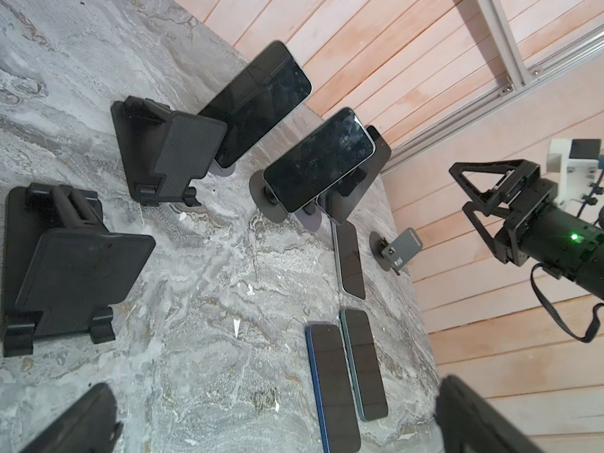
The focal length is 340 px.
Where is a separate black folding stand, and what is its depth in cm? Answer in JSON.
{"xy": [70, 264], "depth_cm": 20.8}
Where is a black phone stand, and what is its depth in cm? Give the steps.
Position in the image: (170, 142)
Edges: (143, 205), (171, 110)
Span in pixels = sqrt((171 - 143)^2 + (205 - 110)^2) = 99 px
True span ≈ 9.6 cm
Distance = focal length * true span / span in pixels = 340 * 9.6 / 99 = 33.0 cm
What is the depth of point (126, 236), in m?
0.217
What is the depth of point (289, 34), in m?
0.654
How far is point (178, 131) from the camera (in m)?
0.315
